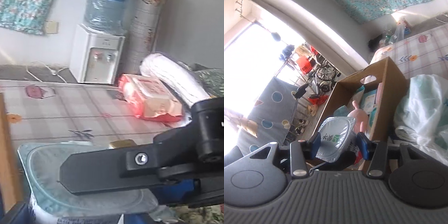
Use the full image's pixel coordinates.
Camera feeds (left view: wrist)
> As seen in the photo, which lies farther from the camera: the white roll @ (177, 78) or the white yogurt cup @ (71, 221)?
The white roll is farther.
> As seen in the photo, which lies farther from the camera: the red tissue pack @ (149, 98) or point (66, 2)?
Point (66, 2) is farther.
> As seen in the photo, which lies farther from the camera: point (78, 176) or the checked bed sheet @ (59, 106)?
The checked bed sheet @ (59, 106) is farther.
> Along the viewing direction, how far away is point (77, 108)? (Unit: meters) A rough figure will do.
Point (77, 108) sits about 0.68 m away.
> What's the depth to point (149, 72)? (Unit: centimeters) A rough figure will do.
The camera is 85 cm from point (149, 72).
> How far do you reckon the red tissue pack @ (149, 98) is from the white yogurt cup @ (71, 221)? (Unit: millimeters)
Estimated: 578 mm.
